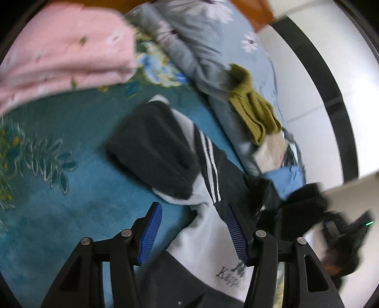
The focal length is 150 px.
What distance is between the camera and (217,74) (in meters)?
0.332

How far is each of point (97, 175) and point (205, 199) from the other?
0.173 metres

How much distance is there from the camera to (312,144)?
3.999ft

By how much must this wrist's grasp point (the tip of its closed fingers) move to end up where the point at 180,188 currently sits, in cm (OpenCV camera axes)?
(-1.6, -0.1, 8.3)

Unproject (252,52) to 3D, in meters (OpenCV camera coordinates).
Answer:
(0.307, -0.574, 0.524)

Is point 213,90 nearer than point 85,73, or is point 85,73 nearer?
point 85,73

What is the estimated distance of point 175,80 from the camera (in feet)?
1.094

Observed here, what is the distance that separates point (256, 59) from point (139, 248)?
89.8cm

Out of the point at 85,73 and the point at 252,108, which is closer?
the point at 85,73

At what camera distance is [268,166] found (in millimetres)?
388

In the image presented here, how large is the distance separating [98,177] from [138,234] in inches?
5.29

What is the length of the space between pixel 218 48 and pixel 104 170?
0.442m

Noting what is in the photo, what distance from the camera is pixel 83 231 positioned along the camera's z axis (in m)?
0.131

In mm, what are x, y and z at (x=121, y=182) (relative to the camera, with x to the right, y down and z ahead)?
(-97, 24, 187)

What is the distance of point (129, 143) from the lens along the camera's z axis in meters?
0.174

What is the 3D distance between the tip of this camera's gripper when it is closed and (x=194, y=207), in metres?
0.116

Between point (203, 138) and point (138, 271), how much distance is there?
265mm

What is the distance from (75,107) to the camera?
0.159 meters

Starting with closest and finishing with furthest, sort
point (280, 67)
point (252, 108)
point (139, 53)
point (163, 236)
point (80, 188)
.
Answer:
point (80, 188)
point (163, 236)
point (139, 53)
point (252, 108)
point (280, 67)

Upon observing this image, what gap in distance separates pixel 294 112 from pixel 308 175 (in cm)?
79.4

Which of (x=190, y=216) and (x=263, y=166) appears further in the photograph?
(x=263, y=166)

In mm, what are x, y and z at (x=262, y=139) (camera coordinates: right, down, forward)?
(188, -70, 347)

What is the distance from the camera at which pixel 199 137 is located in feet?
0.937

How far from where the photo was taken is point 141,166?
182mm

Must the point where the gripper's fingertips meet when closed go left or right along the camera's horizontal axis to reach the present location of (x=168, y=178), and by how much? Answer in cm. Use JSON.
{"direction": "left", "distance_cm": 3.2}

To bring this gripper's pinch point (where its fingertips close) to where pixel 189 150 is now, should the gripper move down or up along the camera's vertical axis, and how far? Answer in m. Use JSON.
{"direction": "up", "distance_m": 0.061}

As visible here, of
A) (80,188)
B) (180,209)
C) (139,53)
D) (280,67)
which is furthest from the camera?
(280,67)
